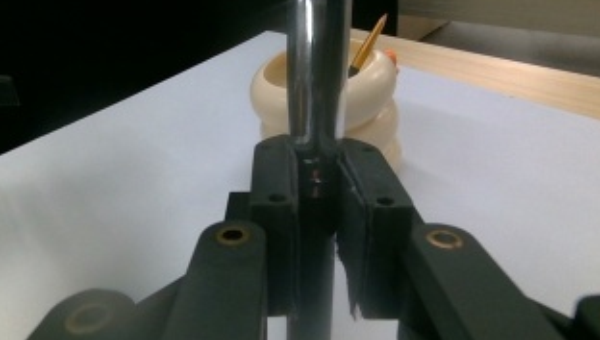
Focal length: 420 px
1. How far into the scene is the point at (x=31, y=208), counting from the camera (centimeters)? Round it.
Close to 39 centimeters.
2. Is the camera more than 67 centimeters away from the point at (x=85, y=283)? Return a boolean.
False
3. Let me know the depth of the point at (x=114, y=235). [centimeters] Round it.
I'd estimate 33 centimeters.
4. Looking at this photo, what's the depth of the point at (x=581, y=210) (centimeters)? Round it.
27 centimeters.
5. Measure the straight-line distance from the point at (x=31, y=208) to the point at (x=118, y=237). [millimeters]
~123 millimeters
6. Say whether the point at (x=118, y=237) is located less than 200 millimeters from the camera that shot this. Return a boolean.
False
